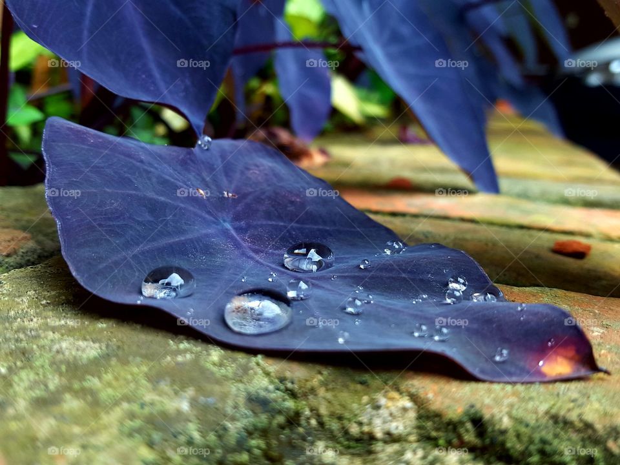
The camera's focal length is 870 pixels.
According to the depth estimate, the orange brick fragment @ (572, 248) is 237 mm from the camera.
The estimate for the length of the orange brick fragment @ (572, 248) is 10 mm.
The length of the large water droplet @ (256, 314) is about 14 mm.
